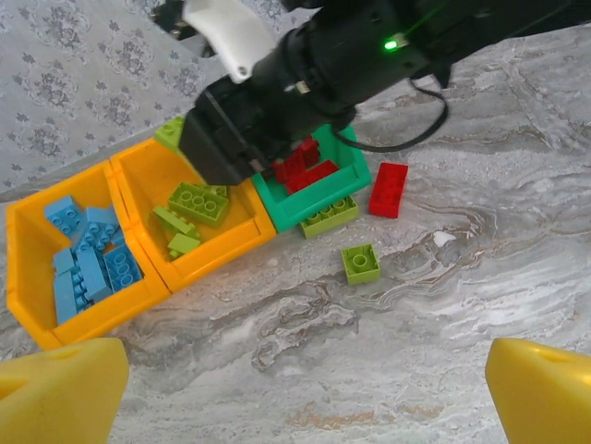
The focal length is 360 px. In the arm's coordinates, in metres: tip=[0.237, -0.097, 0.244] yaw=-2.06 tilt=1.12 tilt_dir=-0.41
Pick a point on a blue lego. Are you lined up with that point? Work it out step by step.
Blue lego: at (65, 213)
Where the gripper would land, going straight down: below the picture
Offset right in the picture: about -0.298 m
Offset up in the picture: about 0.225 m
Picture right, in the arm's axes = (cos(yaw), sin(yaw)) = (cos(-2.06), sin(-2.06)) = (-0.470, -0.883)
Picture up, in the arm's axes = (-sin(yaw), cos(yaw)) = (0.883, -0.470)
Move = offset right * picture right + offset up * picture up = -0.298 * (-0.470, -0.883) + 0.225 * (0.883, -0.470) = (0.339, 0.157) m
Target = tip + move = (0.237, -0.097) + (0.339, 0.157) = (0.576, 0.060) m
Length of the move = sqrt(0.339^2 + 0.157^2) = 0.374 m
Lined up (within 0.02 m)? 0.374 >= 0.02, so no
